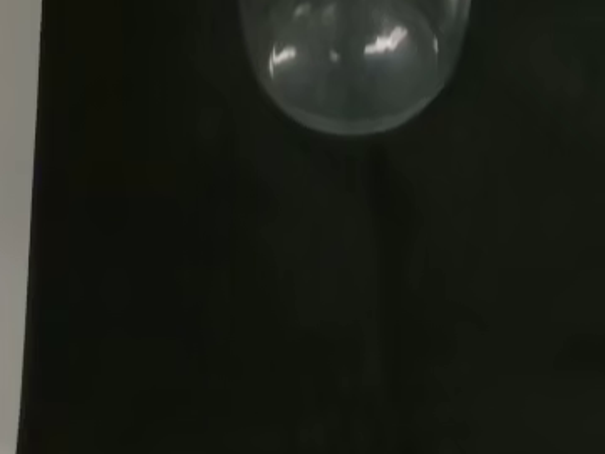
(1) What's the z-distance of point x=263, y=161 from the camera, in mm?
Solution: Approximately 232 millimetres
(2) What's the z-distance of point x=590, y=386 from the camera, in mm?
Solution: Approximately 208 millimetres
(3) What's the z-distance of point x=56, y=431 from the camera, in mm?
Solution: Approximately 206 millimetres
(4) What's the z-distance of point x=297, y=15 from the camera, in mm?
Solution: Approximately 216 millimetres
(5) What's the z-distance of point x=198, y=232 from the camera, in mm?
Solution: Approximately 225 millimetres
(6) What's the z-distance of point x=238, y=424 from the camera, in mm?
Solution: Approximately 206 millimetres
